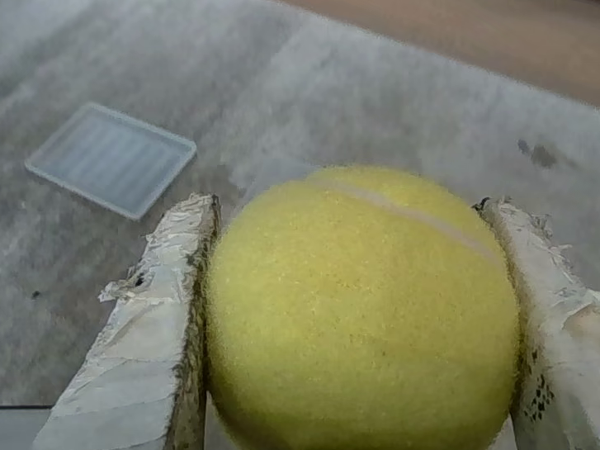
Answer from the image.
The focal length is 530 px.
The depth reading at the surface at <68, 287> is 32 inches.
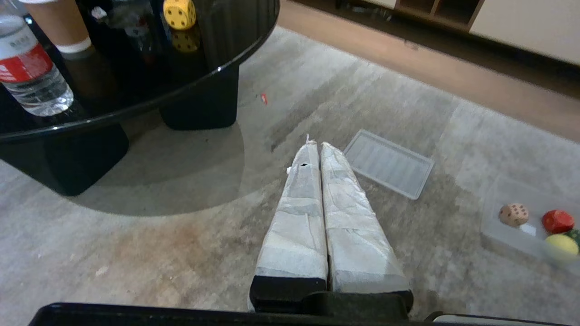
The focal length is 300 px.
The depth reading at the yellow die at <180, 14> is 23 inches.
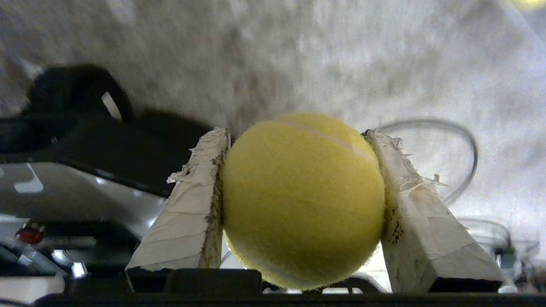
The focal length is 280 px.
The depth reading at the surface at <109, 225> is 12 inches.
